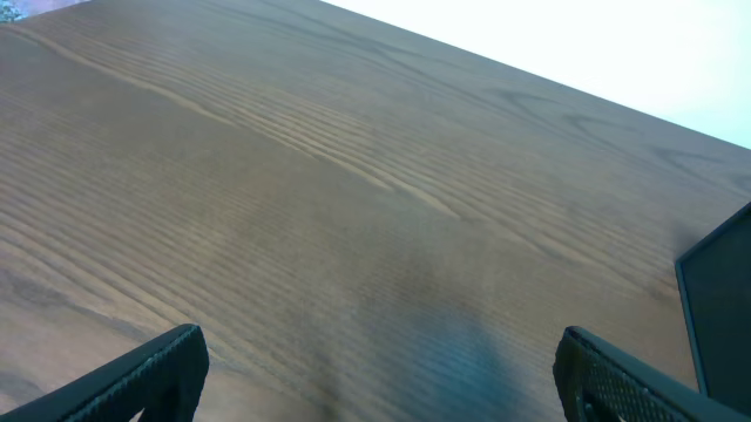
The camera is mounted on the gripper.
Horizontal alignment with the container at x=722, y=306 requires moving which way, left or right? right
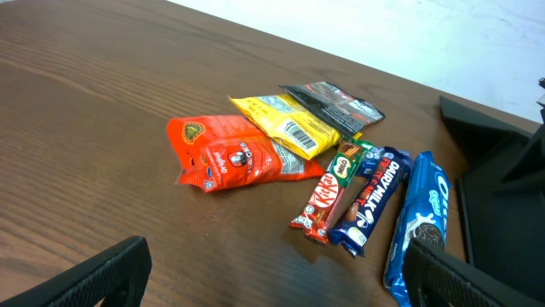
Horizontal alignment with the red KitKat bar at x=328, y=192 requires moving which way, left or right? right
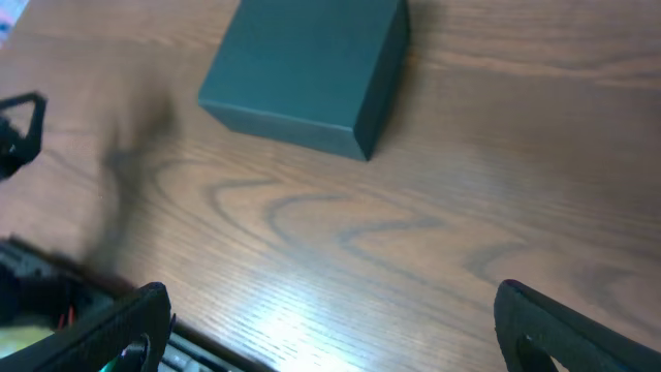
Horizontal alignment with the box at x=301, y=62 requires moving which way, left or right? left
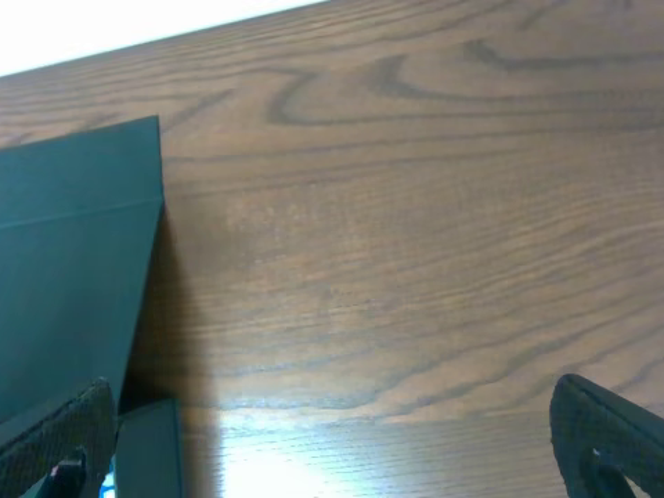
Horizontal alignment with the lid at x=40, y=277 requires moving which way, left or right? left
